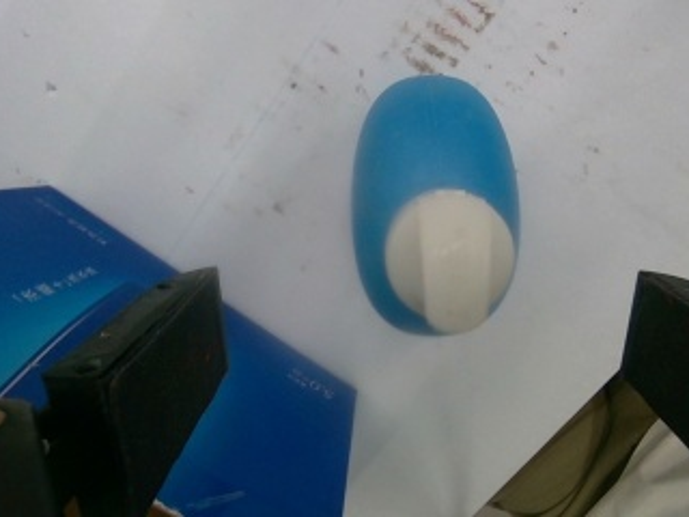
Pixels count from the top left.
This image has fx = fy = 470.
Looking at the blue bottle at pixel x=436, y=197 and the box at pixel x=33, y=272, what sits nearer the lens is the blue bottle.
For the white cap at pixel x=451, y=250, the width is 32 millimeters.
